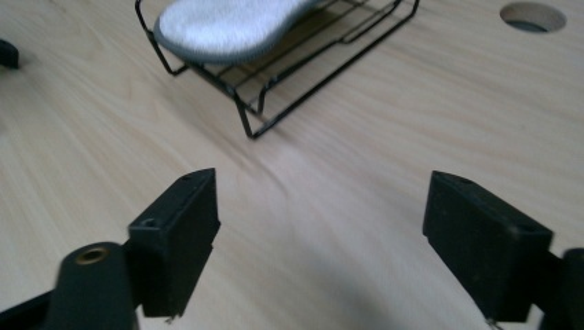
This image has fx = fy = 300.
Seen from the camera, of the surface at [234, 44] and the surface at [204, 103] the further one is the surface at [204, 103].
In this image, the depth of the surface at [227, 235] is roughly 17.0 cm.
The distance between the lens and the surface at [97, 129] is 22.6 cm.
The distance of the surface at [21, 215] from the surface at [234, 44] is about 17.4 cm.
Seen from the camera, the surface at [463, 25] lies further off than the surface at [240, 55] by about 8.1 cm.
